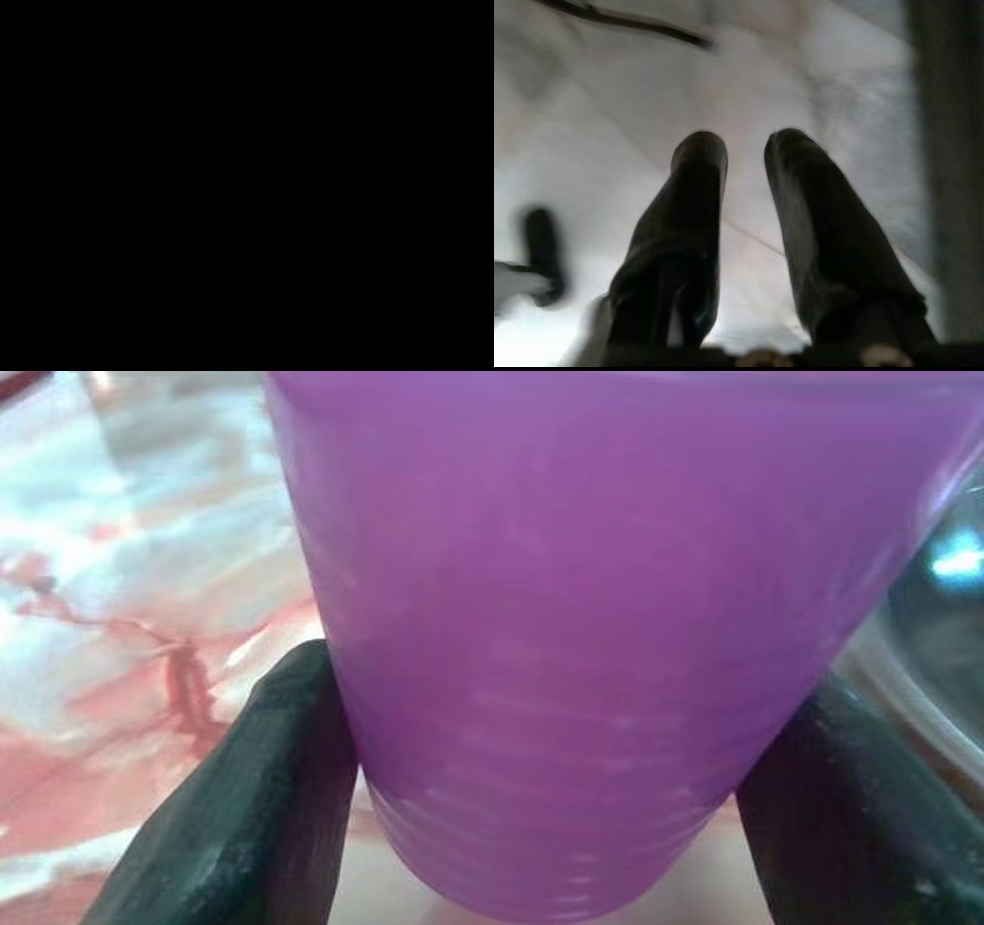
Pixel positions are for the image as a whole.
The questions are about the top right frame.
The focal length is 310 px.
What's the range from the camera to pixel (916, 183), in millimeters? 746 millimeters
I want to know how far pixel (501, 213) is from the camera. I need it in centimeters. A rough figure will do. 58 centimeters
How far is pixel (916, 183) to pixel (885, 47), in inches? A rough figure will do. 14 inches
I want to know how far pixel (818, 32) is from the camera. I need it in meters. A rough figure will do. 0.74 meters
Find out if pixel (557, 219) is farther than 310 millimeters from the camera yes
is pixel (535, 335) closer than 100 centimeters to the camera yes
